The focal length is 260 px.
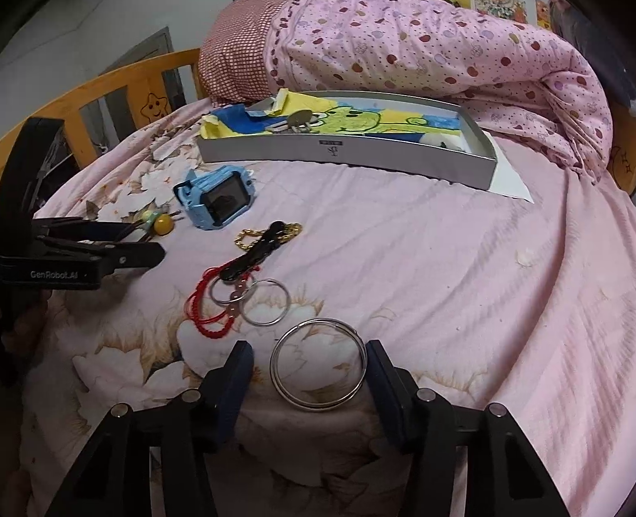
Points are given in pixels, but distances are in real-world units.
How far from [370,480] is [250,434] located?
0.051 metres

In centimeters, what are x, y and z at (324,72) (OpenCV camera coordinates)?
(1.5, -34.6, 38.0)

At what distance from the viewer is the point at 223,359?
0.113 m

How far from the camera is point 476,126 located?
0.845 feet

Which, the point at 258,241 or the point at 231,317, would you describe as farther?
the point at 258,241

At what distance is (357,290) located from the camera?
0.136 m

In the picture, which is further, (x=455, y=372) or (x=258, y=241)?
(x=258, y=241)

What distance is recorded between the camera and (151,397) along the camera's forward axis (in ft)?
0.303

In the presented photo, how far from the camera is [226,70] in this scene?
1.452ft

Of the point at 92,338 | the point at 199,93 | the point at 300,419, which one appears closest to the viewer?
the point at 300,419

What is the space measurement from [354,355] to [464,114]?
40.6 cm

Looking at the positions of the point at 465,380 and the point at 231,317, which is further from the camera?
the point at 231,317

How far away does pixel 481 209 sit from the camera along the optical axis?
181mm

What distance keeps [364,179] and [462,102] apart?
368mm

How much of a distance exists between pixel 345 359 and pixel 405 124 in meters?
0.350

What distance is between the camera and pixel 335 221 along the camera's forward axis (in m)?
0.180

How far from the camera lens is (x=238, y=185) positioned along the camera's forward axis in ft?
0.612

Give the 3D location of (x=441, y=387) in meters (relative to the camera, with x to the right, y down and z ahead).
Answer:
(0.056, 0.055, 0.093)

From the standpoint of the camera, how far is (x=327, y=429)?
0.273ft

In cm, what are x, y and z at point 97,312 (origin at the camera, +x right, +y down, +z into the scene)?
(-15.9, 3.4, 13.0)

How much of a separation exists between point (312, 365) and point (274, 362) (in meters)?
0.018

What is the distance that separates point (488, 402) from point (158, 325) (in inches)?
7.01

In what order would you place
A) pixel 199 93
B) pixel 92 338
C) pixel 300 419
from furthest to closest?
pixel 199 93, pixel 92 338, pixel 300 419
